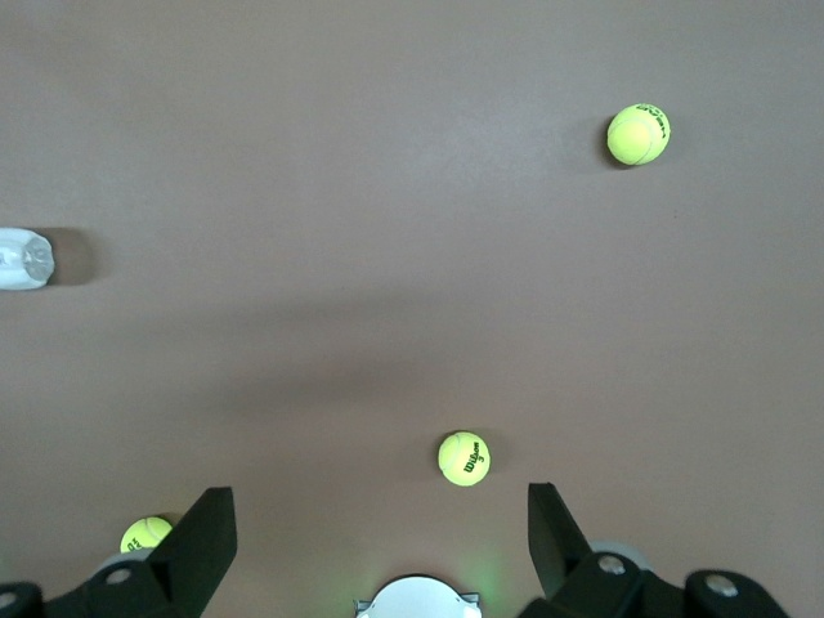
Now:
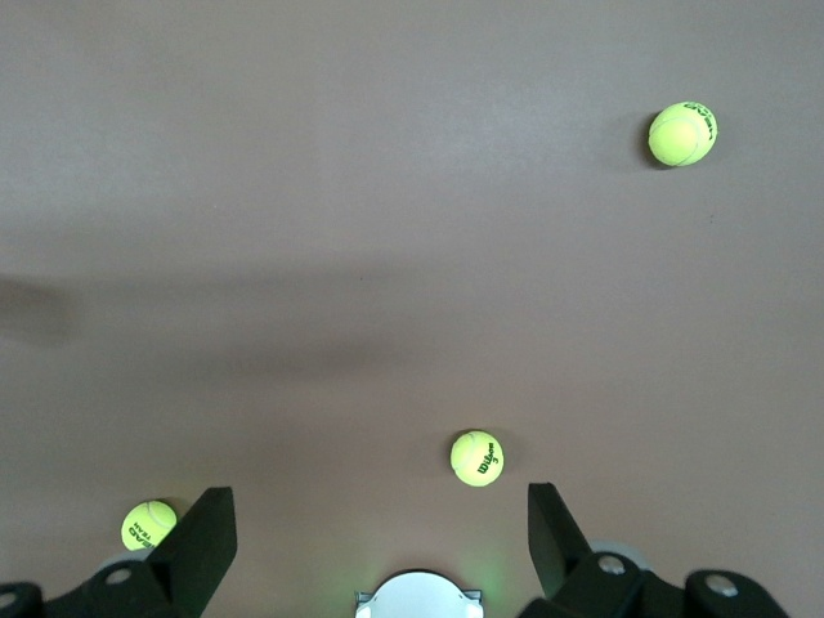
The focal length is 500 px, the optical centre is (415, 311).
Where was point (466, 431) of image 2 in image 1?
[452, 433]
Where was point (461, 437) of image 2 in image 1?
[447, 438]
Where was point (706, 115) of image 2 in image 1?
[657, 115]
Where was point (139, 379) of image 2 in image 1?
[134, 397]
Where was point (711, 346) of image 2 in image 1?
[685, 337]
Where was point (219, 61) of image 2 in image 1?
[198, 90]
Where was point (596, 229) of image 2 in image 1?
[565, 229]
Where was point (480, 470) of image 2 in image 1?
[467, 469]
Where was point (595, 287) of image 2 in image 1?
[568, 285]
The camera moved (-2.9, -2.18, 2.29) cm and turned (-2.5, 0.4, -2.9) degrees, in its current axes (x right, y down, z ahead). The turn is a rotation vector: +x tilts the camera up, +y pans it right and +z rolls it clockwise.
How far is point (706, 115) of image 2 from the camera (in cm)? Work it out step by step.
Same point in image 1: (657, 115)
Lens distortion: small
With the camera's turn undone = (657, 115) rotated by (2.5, -0.4, 2.9) degrees = (667, 103)
Parallax in x = 667 − 706 = -39 px
Pixels from centre = 667 − 415 = 252 px
Depth = (focal length × move right − pixels from centre × move ahead) ÷ parallax = (500 × (-2.9) − 252 × 2.29) ÷ (-39) = (-1450 − 577.08) ÷ (-39) = -2027.08 ÷ (-39) = 52.0 cm
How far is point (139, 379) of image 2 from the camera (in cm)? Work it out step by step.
Same point in image 1: (134, 397)
Lens distortion: small
With the camera's turn undone = (134, 397) rotated by (2.5, -0.4, 2.9) degrees = (128, 361)
Parallax in y = 361 − 379 = -18 px
Pixels from centre = 361 − 311 = 50 px
Depth = (focal length × move down − pixels from centre × move ahead) ÷ parallax = (500 × (-2.18) − 50 × 2.29) ÷ (-18) = (-1090 − 114.5) ÷ (-18) = -1204.5 ÷ (-18) = 66.9 cm
